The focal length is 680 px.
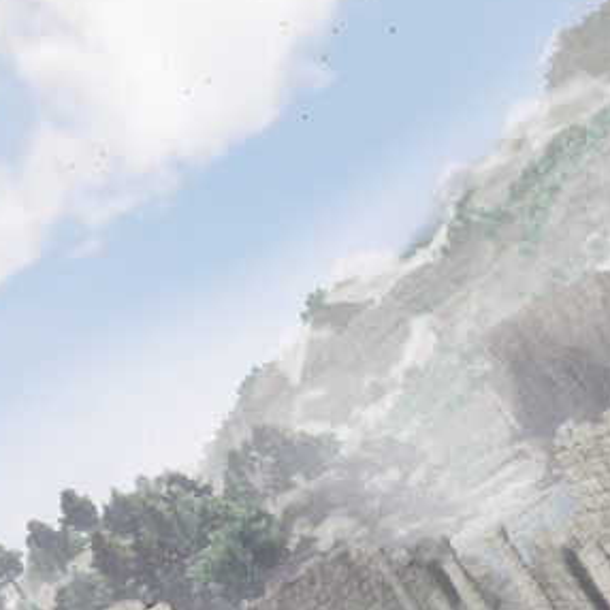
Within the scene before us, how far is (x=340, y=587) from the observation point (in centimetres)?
2642

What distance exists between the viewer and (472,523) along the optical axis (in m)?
57.7

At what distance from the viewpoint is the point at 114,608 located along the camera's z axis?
19.0ft

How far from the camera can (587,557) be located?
1193cm

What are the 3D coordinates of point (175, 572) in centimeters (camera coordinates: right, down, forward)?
(-1430, 3047, 7535)

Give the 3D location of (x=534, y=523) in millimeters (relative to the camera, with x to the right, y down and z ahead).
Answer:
(16053, 15437, 45438)

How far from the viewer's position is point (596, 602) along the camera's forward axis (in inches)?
691

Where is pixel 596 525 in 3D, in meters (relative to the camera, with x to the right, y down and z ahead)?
(7.22, 5.53, 16.02)

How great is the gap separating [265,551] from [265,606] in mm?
40684

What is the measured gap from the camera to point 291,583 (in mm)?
26247

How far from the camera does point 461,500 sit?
7535 centimetres

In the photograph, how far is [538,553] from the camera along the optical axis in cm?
1898

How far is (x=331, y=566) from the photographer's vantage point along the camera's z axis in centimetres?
2669
